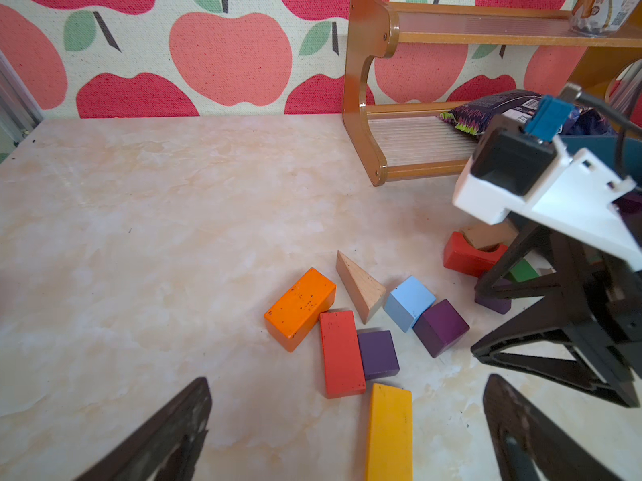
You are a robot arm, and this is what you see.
If I drag the orange block at (x=291, y=318) straight away from the yellow block at (x=390, y=431), which way does it move in the image, right or left?
A. left
B. right
A

If you push the pale-blue cube at (x=411, y=298) sideways from its left side, as seen from the camera, does it move away from the gripper or toward the gripper?
A. away from the gripper
B. toward the gripper
A

If you number the objects in this photo along a horizontal line so that the orange block at (x=291, y=318) gets a smaller number than the pale-blue cube at (x=411, y=298), do you start counting from the right or left?
A. left
B. right
A

In a NumPy image array indexed as img[row, col] with row 0 at the top, is the row index of the yellow block at (x=390, y=431) smaller than that of the orange block at (x=291, y=318)?
A. yes
B. no
B

In a y-up frame laid over the photo, is the y component of the offset vector from the orange block at (x=291, y=318) toward the yellow block at (x=390, y=431) negative or positive?
A. positive
B. negative
B

